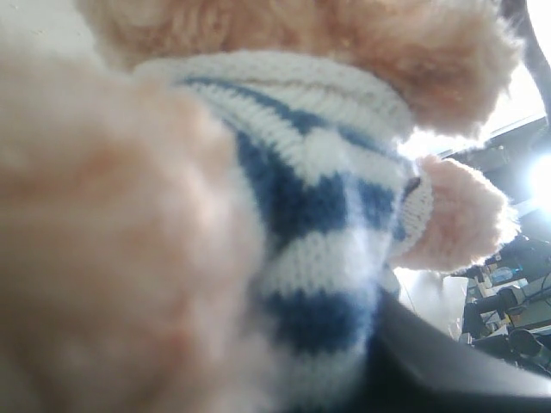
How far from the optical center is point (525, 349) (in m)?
1.108

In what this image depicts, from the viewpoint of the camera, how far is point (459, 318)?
1.334 meters
